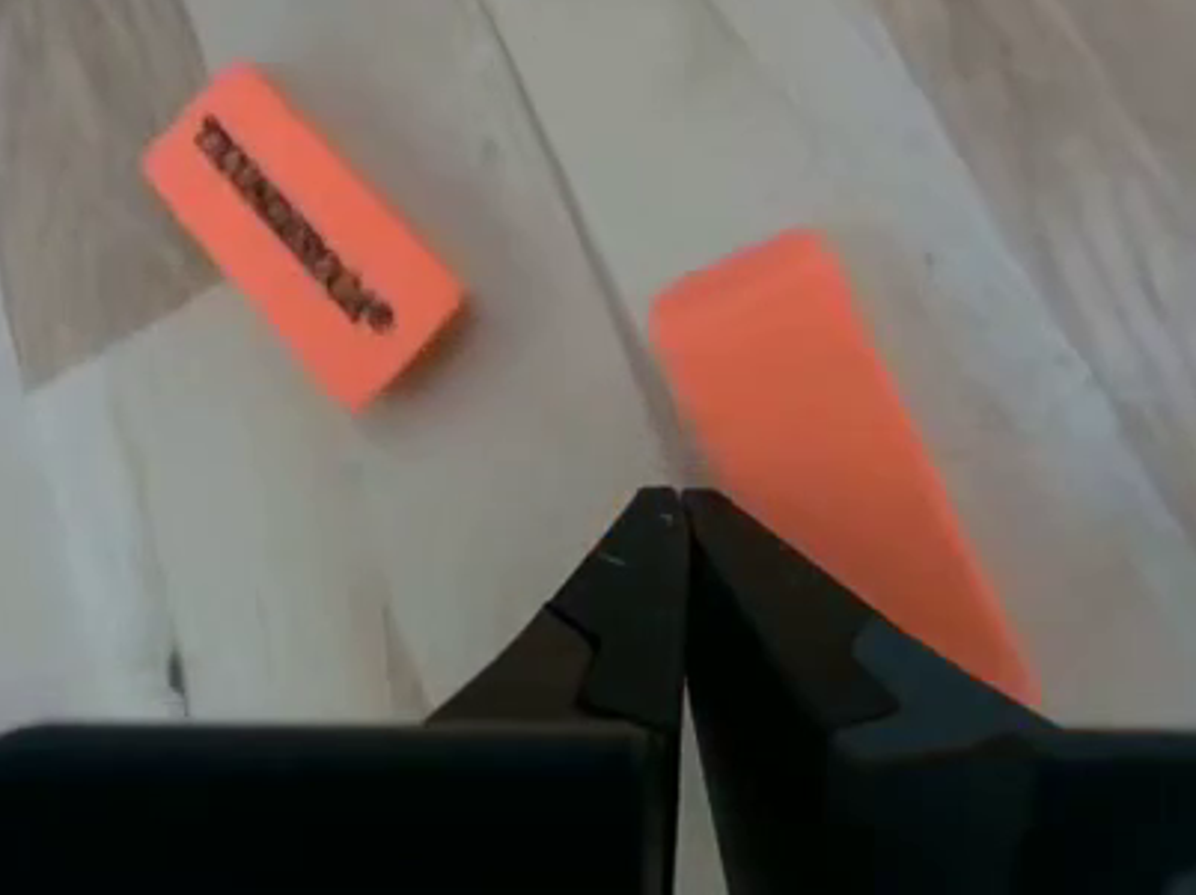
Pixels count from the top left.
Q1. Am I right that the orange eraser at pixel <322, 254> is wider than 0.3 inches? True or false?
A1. True.

